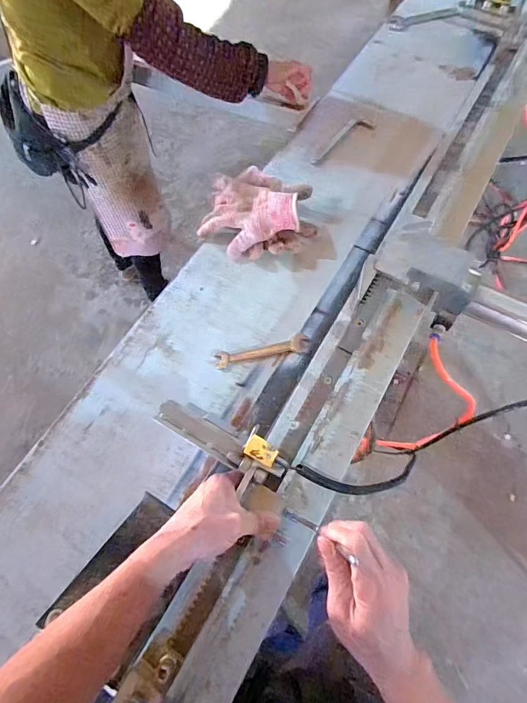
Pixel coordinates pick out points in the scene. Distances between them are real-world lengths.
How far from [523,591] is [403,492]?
44.8 cm

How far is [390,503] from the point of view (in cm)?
130.0

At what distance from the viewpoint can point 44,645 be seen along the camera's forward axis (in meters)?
0.309

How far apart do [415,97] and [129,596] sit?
1041mm

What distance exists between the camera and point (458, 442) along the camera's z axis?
133.1cm

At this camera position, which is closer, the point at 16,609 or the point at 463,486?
the point at 16,609

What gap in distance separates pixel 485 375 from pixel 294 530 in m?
1.385

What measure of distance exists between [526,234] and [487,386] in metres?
0.753

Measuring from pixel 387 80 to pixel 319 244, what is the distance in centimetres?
53.0

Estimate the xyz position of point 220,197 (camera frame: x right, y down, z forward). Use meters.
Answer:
(-0.078, -0.279, 0.678)

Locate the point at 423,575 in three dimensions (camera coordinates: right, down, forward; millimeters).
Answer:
(515, 724, 1210)

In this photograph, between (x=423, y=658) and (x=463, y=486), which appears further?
(x=463, y=486)

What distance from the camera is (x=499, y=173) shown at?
1.908 metres

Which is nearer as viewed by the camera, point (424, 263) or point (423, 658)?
point (423, 658)

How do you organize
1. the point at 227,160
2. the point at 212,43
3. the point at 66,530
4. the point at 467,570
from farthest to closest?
the point at 227,160, the point at 467,570, the point at 212,43, the point at 66,530

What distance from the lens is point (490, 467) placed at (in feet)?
4.409

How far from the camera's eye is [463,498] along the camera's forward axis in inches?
50.02

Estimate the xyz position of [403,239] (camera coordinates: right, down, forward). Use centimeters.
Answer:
(21.5, -17.2, 57.7)

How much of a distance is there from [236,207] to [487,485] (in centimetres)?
128.0

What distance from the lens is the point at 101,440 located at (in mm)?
532

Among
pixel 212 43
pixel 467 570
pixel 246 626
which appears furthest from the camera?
pixel 467 570

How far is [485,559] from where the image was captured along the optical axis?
3.995 ft

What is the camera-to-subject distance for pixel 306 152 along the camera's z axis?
77.0cm
